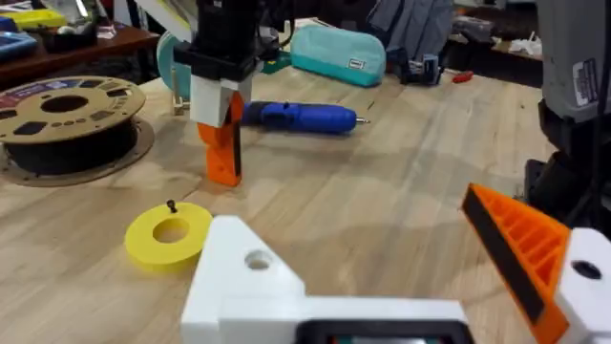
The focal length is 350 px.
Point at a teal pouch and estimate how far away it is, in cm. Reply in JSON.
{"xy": [342, 53], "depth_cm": 75.8}
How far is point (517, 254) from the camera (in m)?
0.172
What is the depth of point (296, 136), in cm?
56.8
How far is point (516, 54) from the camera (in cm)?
170.8
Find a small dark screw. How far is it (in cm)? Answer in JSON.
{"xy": [170, 202], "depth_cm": 37.7}
